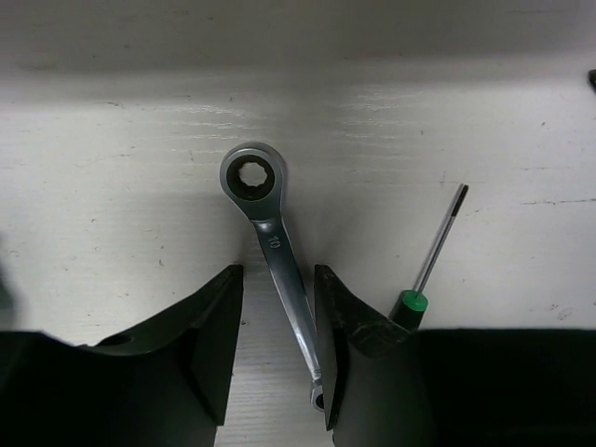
- depth reading for the small silver wrench at (277, 248): 0.141 m
- lens-to-black precision screwdriver at (431, 254) distance: 0.146 m
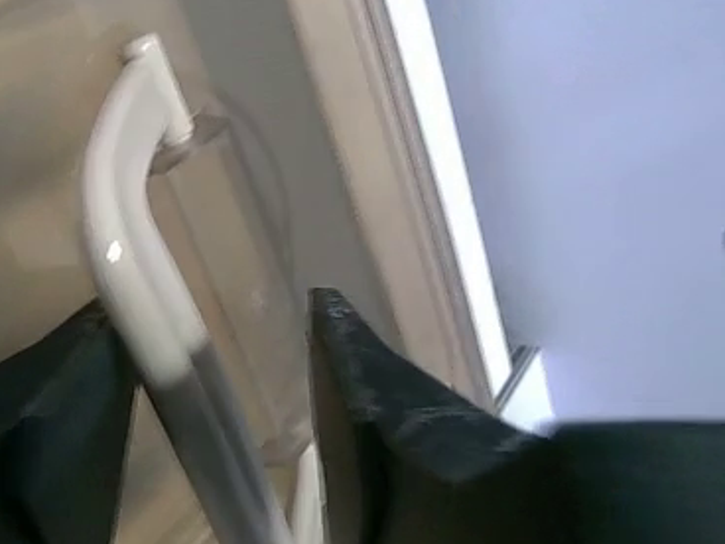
- depth reading for the white handle at (136, 269): 0.111 m
- lens-to-spot at (343, 365) distance: 0.103 m
